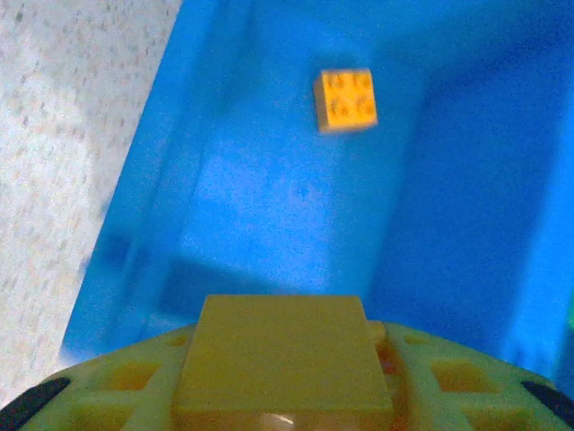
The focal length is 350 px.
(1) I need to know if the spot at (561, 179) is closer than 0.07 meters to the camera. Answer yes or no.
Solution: No.
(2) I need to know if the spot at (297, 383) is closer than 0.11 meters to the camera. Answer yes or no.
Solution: Yes.
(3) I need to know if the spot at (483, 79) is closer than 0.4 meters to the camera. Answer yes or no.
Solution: Yes.
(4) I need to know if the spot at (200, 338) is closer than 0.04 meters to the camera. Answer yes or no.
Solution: No.
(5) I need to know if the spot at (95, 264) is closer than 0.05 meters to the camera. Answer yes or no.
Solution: No.
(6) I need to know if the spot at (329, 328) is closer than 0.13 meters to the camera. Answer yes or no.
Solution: Yes.
